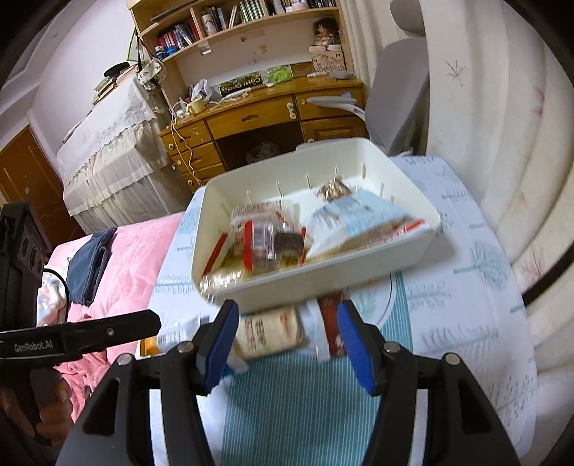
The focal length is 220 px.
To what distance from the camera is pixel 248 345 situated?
25.8cm

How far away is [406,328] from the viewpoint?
0.769 feet

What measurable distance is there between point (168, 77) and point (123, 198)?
37.05 inches

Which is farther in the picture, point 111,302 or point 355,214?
point 111,302

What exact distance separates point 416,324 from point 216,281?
0.847ft

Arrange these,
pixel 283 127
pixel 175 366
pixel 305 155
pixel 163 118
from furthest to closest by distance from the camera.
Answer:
pixel 283 127 → pixel 163 118 → pixel 305 155 → pixel 175 366

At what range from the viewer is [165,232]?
684mm

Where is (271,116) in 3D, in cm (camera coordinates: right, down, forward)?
(-8.2, -66.3, 97.4)

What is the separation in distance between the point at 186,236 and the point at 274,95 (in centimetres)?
85.2

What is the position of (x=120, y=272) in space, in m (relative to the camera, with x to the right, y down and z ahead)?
(-0.616, 0.097, 0.637)

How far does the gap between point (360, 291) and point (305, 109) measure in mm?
980

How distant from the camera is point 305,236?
30.2 cm

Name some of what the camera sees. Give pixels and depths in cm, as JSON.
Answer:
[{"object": "teal striped mat", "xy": [297, 401], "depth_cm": 21.2}, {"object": "wooden desk", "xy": [251, 118], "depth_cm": 98.8}, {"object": "beige packet", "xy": [269, 334], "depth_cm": 26.2}, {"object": "quilted cover", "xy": [143, 254], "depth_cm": 65.3}, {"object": "white bin", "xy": [319, 287], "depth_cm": 26.4}]

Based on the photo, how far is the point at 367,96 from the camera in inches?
32.90

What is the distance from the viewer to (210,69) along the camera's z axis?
1115mm

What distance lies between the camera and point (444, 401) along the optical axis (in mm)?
46

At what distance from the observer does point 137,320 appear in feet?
0.375

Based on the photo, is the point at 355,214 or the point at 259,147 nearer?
the point at 355,214
